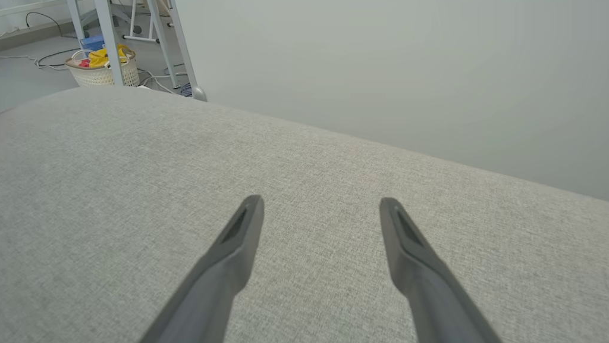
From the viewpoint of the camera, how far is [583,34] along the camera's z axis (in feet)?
1.071

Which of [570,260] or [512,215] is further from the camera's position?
[512,215]

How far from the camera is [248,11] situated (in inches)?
21.77

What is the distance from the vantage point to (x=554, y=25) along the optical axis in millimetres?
336

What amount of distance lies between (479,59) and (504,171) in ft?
0.608

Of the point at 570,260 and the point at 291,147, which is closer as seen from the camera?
the point at 570,260

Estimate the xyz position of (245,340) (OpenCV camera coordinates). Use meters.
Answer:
(-0.030, 0.086, 0.145)

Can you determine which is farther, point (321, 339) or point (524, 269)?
point (524, 269)

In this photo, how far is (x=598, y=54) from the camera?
32.8cm

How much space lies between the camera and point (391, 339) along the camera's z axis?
0.471ft

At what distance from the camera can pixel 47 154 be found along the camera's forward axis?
296 millimetres

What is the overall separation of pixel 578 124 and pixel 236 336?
488mm

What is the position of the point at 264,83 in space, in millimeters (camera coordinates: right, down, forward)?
(-86, -189, 633)

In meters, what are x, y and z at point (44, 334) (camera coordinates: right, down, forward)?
(-0.141, 0.088, 0.152)

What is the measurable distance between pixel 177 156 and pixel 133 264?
0.404ft

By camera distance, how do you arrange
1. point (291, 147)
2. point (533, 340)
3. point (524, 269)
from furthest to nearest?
point (291, 147), point (524, 269), point (533, 340)

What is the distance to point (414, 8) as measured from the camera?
0.406 meters

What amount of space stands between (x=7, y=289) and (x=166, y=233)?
9.8 centimetres

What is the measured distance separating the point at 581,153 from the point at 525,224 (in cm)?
29.8

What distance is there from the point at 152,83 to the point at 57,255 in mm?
1521

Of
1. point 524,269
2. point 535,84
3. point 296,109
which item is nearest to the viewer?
point 524,269

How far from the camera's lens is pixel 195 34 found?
26.17 inches

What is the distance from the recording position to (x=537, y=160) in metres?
0.426
